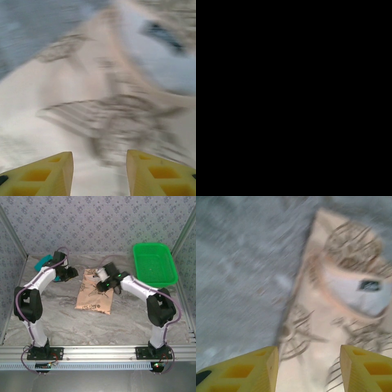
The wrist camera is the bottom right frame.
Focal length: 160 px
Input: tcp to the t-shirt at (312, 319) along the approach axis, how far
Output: 120 mm.
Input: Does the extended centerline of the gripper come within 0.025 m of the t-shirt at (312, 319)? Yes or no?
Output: No.
